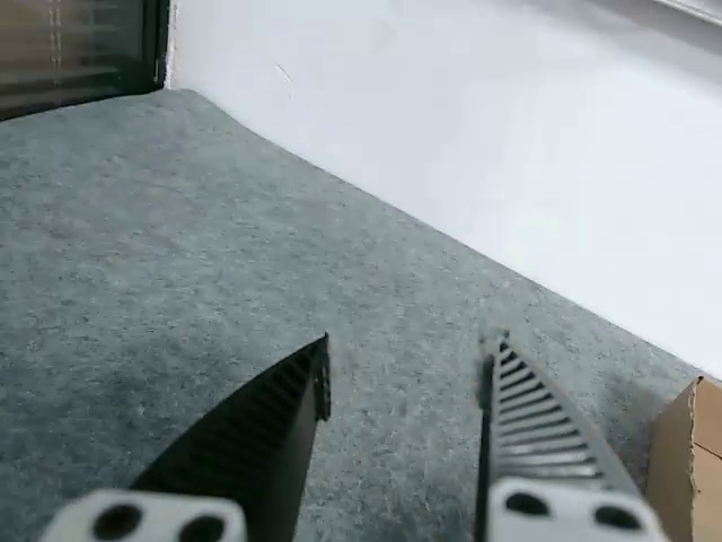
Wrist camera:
Prompt: Give me the depth of the spot at pixel column 360, row 159.
[a] 173.0 centimetres [b] 54.8 centimetres [c] 97.4 centimetres
Response: b

Prompt: Which object has the greater depth, the cardboard box @ column 688, row 463 or the white wall @ column 508, row 148?
[a] the white wall [b] the cardboard box
Response: a

Prompt: Quick one: depth of the spot at pixel column 583, row 178?
[a] 46.1 centimetres [b] 22.5 centimetres [c] 5.3 centimetres [d] 10.9 centimetres
Response: a

Prompt: closer one? the spot at pixel column 341, row 104 / the spot at pixel column 670, row 440
[a] the spot at pixel column 670, row 440 [b] the spot at pixel column 341, row 104
Response: a

Prompt: What's the depth to the spot at pixel column 314, row 75?
[a] 54.4 centimetres [b] 118.4 centimetres [c] 80.2 centimetres
Response: a

